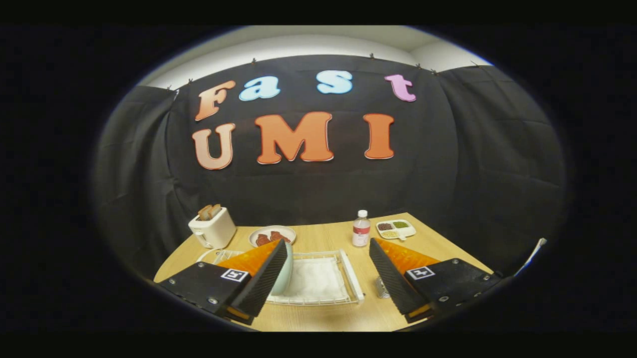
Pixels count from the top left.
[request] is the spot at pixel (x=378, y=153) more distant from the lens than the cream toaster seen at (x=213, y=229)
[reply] Yes
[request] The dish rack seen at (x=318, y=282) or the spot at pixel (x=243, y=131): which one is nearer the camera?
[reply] dish rack seen at (x=318, y=282)
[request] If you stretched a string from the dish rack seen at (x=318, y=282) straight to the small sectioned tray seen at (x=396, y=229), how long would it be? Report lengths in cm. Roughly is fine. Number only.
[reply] 43
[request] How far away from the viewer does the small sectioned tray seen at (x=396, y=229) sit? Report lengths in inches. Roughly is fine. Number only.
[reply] 25
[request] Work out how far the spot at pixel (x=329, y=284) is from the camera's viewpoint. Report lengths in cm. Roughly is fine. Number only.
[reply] 37
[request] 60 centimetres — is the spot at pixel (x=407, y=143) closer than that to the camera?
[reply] No
